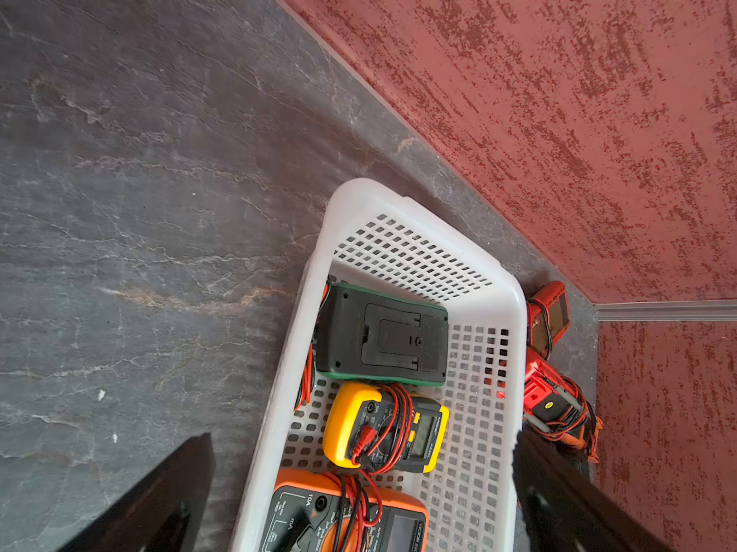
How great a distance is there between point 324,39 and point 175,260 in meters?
0.291

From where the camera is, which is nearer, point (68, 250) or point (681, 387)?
point (68, 250)

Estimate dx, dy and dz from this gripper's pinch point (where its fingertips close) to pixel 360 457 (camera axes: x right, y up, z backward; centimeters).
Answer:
(-0.5, -9.1, -16.1)

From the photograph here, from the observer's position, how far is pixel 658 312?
72.6 cm

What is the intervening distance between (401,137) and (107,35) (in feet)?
0.978

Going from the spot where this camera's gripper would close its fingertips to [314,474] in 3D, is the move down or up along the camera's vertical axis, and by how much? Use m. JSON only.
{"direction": "down", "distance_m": 0.104}

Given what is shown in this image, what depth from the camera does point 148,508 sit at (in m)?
0.067

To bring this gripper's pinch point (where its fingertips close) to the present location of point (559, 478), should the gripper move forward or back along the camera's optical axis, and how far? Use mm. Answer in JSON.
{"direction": "back", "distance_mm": 19}

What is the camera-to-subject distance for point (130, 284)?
0.218 m

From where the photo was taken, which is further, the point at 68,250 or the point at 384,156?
the point at 384,156

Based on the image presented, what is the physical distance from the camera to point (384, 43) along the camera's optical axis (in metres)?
0.357

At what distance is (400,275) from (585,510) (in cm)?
25.4

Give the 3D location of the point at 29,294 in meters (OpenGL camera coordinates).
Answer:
(-0.211, -0.010, -0.187)

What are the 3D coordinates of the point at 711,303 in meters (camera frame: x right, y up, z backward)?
(0.709, -0.053, -0.660)

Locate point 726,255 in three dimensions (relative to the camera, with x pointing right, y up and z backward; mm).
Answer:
(590, 33, -526)

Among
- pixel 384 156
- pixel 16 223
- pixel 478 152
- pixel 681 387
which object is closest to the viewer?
pixel 16 223

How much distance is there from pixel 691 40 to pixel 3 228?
0.547m

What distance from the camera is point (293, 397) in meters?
0.176

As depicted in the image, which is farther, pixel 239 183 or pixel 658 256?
pixel 658 256

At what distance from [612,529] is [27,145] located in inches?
12.68

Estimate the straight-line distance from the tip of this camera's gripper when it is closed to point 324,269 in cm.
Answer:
11.7

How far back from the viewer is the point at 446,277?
31.5 cm

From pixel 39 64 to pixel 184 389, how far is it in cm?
22.9

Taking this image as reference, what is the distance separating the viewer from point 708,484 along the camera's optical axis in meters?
0.595

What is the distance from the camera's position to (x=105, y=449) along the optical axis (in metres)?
0.202

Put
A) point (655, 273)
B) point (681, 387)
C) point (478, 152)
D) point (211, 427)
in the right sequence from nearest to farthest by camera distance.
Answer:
point (211, 427) → point (478, 152) → point (655, 273) → point (681, 387)

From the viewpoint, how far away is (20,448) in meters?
0.179
